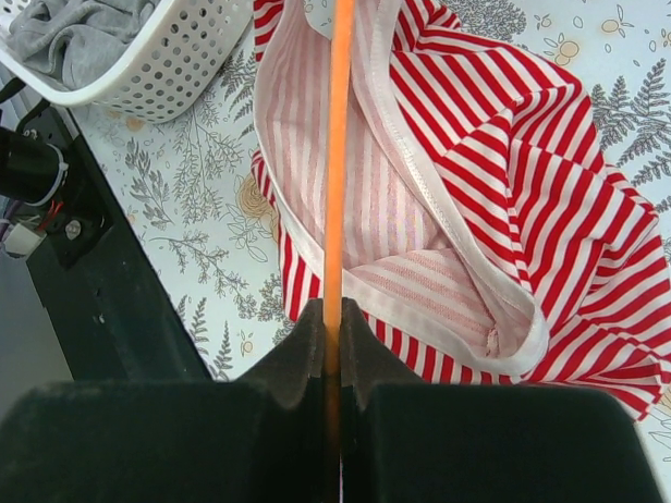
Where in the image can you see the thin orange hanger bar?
(339, 151)

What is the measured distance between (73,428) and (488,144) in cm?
19.5

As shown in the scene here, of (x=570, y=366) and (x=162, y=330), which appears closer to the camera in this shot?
(x=570, y=366)

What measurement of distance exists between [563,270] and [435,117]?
0.334ft

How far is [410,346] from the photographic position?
0.659 ft

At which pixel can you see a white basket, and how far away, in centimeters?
[153,54], 30.5 centimeters

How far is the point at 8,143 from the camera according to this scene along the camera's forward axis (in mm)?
378

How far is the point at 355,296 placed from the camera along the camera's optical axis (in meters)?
0.21

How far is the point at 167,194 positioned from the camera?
374 mm

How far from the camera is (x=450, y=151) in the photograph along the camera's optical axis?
0.702 feet

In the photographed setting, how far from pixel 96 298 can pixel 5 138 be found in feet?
0.53

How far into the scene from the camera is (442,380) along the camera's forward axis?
7.50 inches

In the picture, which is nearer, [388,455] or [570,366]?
[388,455]

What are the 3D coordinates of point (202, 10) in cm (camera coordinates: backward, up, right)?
(-31.7, 17.9, -9.9)

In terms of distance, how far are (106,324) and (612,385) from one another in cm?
37.3

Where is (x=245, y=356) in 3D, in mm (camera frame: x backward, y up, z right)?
(-308, -76, -65)

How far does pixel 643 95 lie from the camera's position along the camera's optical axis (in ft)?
0.77

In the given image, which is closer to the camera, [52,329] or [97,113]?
[52,329]

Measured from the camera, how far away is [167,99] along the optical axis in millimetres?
348
